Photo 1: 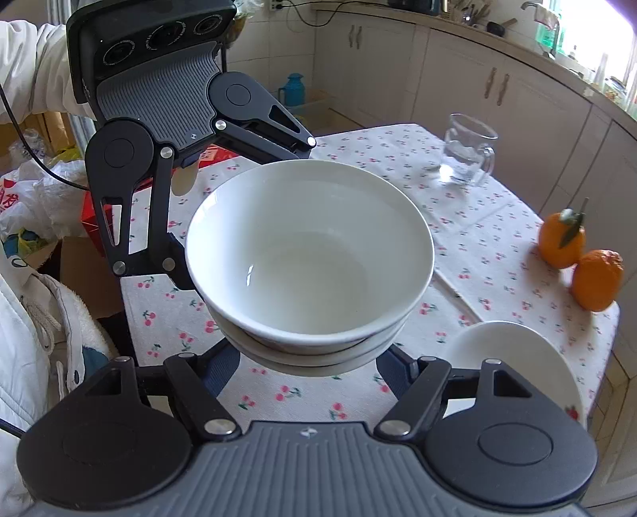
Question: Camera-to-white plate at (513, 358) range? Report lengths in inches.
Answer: 8.5 inches

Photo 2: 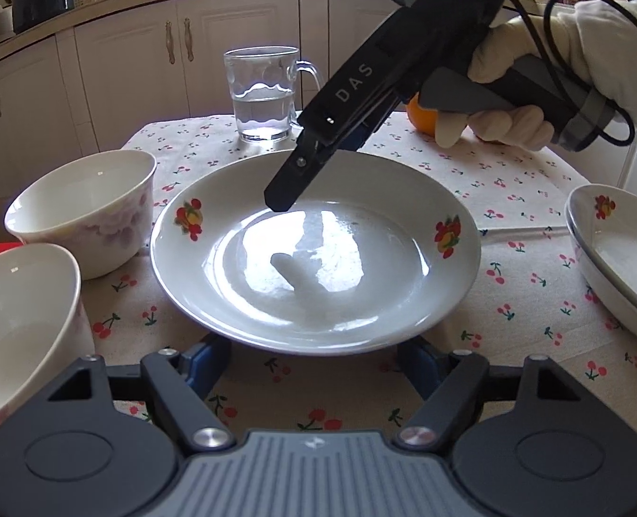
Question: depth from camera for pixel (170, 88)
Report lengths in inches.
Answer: 37.7 inches

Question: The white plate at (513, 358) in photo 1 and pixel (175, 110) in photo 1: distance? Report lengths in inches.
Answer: 12.7 inches

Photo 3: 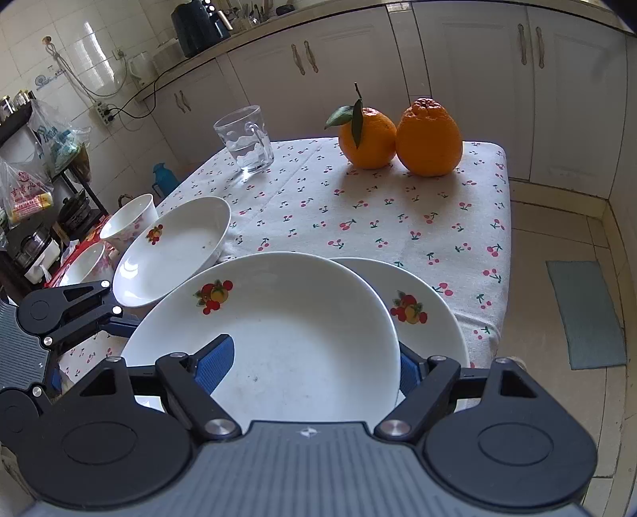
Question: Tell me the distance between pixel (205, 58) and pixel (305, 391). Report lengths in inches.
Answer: 58.8 inches

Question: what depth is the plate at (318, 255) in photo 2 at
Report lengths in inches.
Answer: 7.8 inches

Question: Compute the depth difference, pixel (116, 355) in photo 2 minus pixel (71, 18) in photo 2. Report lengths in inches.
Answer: -21.7 inches

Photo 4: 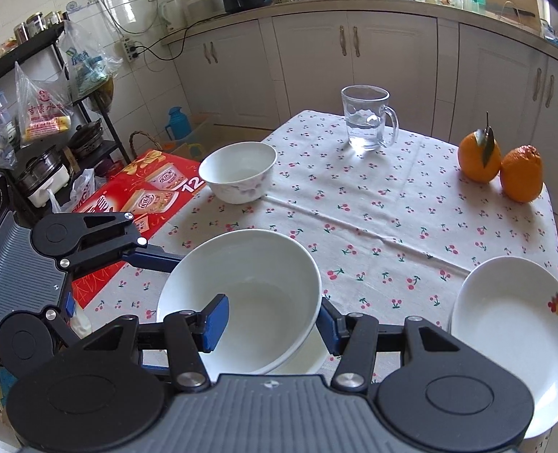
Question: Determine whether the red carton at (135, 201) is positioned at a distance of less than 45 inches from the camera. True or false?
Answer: True

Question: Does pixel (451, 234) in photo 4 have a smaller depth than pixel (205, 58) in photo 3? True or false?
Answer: True

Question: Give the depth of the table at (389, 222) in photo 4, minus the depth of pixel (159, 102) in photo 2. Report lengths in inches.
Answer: -26.2 inches

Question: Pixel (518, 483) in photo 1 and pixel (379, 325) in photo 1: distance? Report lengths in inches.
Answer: 2.5 inches

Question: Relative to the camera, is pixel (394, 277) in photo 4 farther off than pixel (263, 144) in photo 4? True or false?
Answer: False

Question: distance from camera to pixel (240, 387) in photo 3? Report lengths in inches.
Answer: 6.1 inches

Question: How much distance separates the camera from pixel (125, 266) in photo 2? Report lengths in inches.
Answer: 8.1 inches

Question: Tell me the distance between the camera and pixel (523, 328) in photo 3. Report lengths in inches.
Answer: 25.9 inches

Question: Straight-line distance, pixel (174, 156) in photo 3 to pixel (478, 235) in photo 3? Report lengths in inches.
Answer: 80.7 inches

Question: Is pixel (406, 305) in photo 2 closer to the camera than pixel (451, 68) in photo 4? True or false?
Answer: True

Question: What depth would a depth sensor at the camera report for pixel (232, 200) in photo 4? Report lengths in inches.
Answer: 14.2 inches

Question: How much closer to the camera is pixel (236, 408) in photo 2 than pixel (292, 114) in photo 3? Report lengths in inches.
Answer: 41.1 inches

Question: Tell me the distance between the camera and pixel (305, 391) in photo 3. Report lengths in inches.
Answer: 5.7 inches

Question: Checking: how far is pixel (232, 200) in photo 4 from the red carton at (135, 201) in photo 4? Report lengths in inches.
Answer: 10.5 inches

